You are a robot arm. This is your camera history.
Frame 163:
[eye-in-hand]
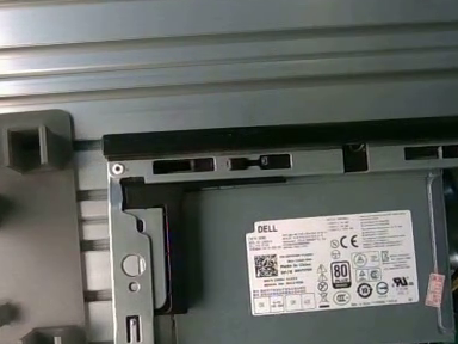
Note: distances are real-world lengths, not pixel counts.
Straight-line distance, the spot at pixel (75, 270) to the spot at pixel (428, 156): 0.26 m.
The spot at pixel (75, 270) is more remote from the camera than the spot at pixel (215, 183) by 0.14 m.
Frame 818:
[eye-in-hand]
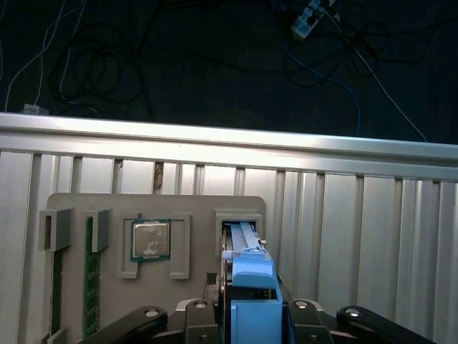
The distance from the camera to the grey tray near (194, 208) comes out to 0.27 m.
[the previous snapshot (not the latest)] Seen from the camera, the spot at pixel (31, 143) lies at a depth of 0.34 m.
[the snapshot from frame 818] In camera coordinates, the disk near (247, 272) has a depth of 0.12 m.
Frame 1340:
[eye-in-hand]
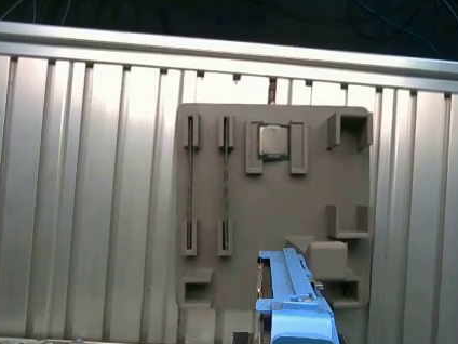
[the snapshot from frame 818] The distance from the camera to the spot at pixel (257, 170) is 0.28 m.
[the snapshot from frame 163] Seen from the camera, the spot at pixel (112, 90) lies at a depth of 0.38 m.
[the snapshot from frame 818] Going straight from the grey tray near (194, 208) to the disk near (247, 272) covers 0.16 m.
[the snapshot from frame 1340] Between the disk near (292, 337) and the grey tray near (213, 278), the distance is 0.34 m.
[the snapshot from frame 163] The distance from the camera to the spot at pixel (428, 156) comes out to 0.22 m.
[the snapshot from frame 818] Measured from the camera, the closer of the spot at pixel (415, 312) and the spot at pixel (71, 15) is the spot at pixel (415, 312).
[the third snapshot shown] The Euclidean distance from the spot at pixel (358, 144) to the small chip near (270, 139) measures 0.10 m.
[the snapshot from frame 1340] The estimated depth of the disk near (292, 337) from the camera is 0.11 m.
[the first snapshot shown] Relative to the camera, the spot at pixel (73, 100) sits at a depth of 0.37 m.
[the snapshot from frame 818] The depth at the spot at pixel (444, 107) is 1.14 m.
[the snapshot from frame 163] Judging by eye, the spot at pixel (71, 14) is 0.38 m from the camera.
